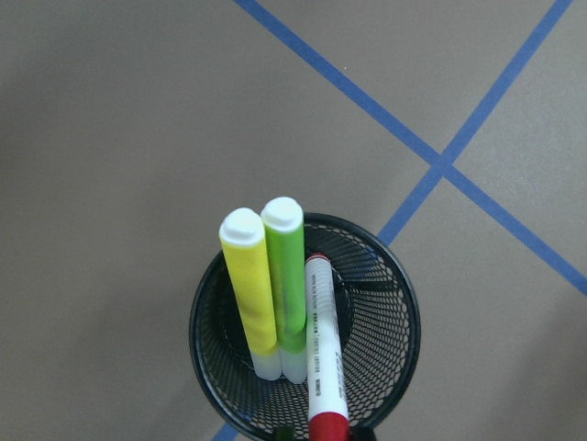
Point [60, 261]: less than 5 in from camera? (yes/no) No
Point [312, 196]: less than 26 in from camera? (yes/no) Yes
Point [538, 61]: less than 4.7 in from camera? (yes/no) No
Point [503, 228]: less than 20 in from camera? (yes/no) Yes
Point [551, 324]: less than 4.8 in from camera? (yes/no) No
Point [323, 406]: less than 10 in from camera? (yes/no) Yes
